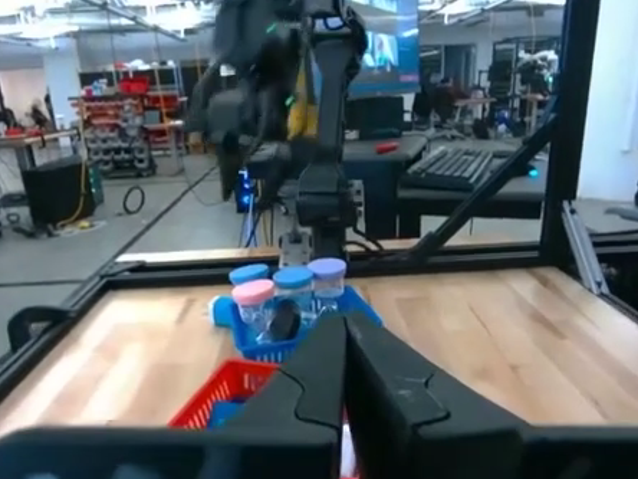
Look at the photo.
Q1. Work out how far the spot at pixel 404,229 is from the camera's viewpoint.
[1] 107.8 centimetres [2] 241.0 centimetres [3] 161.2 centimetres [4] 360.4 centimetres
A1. 1

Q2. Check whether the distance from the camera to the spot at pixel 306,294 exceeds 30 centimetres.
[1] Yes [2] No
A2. 1

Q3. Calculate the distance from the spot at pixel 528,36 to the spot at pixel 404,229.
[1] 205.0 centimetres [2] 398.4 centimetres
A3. 2

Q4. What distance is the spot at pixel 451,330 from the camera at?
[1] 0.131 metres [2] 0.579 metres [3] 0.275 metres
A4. 2

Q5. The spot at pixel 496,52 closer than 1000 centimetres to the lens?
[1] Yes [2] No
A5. 1

